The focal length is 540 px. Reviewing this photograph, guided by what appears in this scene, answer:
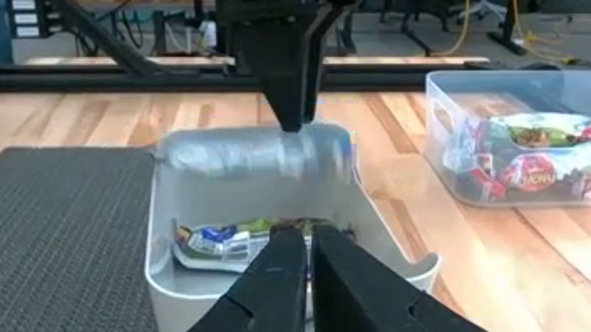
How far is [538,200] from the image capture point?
1.543ft

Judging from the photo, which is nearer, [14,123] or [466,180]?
[466,180]

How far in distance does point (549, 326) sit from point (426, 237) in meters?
0.112

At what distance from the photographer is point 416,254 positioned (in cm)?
40.7

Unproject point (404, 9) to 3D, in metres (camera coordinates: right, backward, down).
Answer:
(0.759, -3.879, -1.100)

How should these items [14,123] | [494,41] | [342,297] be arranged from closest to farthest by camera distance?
[342,297] → [14,123] → [494,41]

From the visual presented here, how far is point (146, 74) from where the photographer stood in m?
0.759

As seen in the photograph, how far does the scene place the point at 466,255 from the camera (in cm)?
40.7

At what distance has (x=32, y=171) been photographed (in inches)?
19.97

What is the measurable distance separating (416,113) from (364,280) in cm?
62.2

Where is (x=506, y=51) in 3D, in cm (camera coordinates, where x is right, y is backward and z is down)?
(137.8, -365.0, -75.3)

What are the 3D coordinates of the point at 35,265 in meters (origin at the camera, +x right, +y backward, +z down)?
(-0.182, -0.373, 0.070)

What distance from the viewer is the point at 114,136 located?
591mm

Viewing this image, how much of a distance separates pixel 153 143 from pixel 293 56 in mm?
316

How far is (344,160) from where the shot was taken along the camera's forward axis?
0.400 m

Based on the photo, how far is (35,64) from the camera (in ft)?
2.674

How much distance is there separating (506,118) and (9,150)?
1.591 ft

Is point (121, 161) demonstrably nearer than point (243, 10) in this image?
No

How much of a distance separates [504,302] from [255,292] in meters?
0.325

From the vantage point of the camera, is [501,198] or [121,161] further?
[121,161]

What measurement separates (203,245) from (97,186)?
0.167m

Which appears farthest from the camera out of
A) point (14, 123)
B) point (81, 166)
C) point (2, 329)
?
point (14, 123)

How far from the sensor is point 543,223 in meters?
0.450
